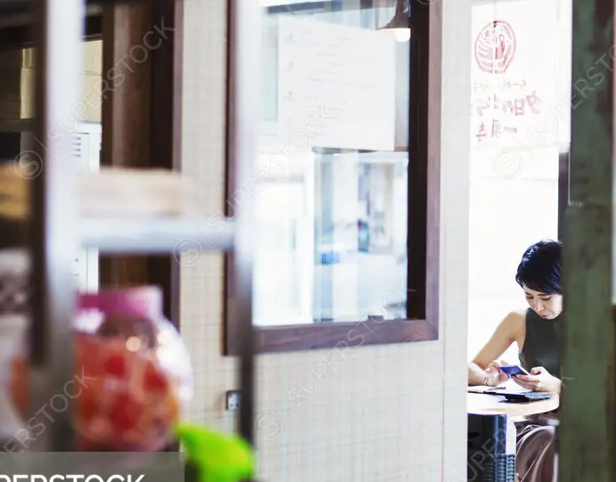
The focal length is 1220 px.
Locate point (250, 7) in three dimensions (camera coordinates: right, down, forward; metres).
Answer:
(-0.07, -0.26, 1.39)

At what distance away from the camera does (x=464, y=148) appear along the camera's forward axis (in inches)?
122

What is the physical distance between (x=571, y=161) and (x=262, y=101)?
721 millimetres

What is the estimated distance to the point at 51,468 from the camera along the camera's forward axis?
1.28 metres

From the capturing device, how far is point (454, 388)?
123 inches

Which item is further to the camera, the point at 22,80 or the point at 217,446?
the point at 22,80

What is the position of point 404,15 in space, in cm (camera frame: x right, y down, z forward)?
(24, -55, 299)

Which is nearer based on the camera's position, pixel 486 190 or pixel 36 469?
pixel 36 469

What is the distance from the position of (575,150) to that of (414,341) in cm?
83

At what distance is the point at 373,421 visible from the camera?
2905mm

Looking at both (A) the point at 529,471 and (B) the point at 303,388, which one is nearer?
(B) the point at 303,388

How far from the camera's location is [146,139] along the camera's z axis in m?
2.48

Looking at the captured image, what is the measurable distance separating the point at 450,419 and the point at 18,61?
1.38 m

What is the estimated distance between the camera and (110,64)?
7.92 ft

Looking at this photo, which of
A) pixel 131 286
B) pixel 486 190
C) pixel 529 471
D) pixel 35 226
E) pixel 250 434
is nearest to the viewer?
pixel 35 226

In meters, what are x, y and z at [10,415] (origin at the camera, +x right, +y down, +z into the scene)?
(-0.32, 0.19, 1.31)

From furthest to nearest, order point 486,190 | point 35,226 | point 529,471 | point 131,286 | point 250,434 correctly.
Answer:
point 486,190 > point 529,471 > point 131,286 > point 250,434 > point 35,226

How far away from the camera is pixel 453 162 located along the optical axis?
3.06 metres

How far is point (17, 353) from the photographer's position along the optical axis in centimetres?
129

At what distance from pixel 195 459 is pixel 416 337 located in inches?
69.2

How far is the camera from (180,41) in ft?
8.04

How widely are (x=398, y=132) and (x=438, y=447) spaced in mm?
803

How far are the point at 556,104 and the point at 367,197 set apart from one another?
12.8 feet
